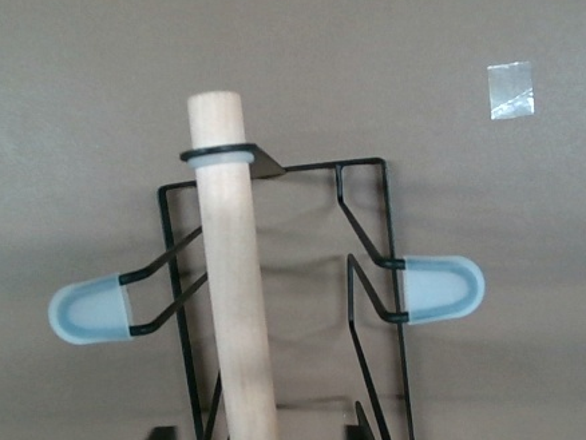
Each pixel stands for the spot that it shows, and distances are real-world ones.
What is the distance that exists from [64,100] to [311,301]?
187 millimetres

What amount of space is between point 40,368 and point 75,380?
2.3 centimetres

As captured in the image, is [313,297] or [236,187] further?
[313,297]

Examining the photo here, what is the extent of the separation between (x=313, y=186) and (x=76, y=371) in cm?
18.7

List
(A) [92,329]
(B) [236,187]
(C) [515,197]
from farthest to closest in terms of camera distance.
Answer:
1. (C) [515,197]
2. (A) [92,329]
3. (B) [236,187]

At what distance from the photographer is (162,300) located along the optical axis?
31.3cm

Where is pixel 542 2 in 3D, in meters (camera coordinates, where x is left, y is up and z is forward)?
(-0.138, 0.120, 0.293)

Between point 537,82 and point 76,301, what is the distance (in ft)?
0.88

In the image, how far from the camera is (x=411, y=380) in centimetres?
30.9

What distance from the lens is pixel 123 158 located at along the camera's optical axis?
309 mm

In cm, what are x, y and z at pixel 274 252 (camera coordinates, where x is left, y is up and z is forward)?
(1.1, -1.9, 30.8)

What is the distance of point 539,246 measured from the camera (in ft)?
0.99

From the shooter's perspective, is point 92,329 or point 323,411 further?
point 323,411

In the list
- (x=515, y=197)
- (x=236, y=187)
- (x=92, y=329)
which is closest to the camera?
(x=236, y=187)

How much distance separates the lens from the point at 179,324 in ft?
1.03

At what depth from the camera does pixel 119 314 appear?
0.508 ft

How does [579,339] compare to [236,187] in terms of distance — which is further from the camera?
[579,339]

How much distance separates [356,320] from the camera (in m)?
0.31

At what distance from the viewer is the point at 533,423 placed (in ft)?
1.01

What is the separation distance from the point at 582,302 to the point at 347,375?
14.6cm

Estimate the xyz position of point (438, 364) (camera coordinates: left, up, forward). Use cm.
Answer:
(-8.8, -8.8, 30.8)

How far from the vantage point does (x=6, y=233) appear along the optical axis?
1.034 ft

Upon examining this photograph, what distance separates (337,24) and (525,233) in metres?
0.16
